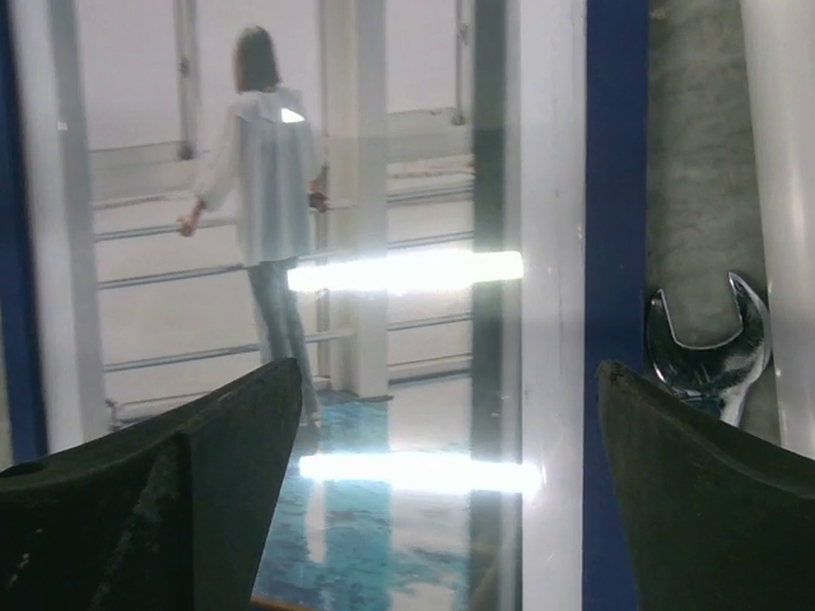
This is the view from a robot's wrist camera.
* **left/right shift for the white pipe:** Right 4.3 in
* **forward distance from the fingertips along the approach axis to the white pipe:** 1.8 in
